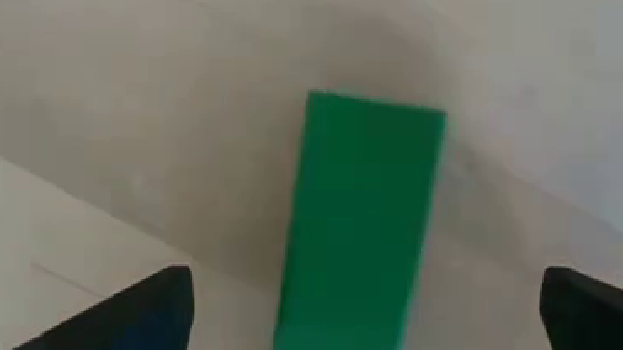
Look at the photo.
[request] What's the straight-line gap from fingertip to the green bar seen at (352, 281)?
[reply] 1.2 cm
